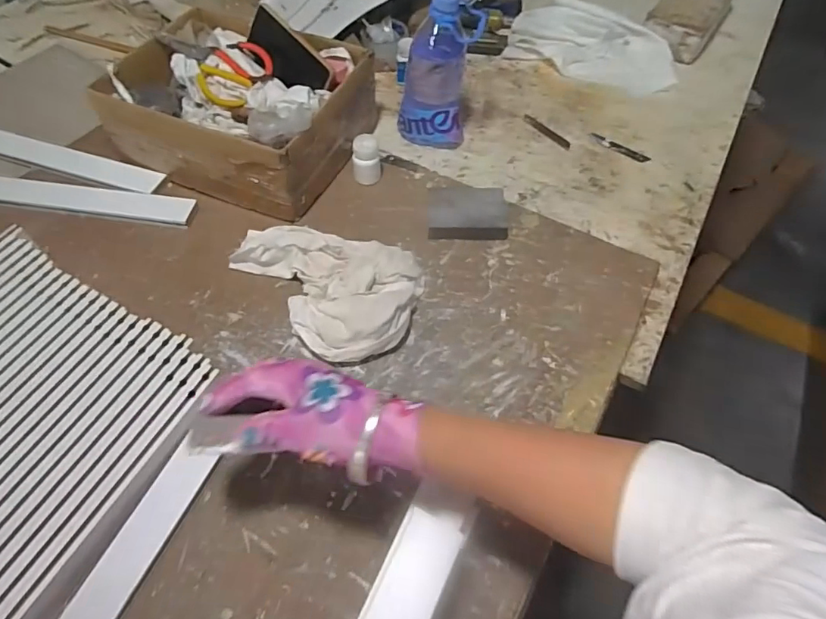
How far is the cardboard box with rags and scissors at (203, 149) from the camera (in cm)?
74.3
